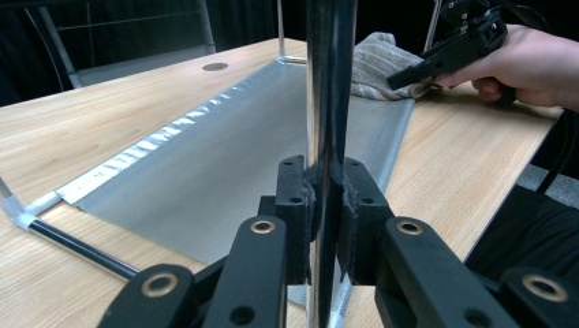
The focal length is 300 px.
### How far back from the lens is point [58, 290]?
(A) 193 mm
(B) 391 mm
(A)

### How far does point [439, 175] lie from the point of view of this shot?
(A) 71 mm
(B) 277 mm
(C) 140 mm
(B)

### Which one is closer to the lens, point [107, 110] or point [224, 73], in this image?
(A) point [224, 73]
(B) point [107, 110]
(B)

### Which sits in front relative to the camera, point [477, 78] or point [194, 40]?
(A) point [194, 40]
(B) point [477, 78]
(B)

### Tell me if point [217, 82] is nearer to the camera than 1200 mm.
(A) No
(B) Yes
(B)

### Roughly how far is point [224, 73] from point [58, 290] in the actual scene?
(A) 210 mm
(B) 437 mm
(B)

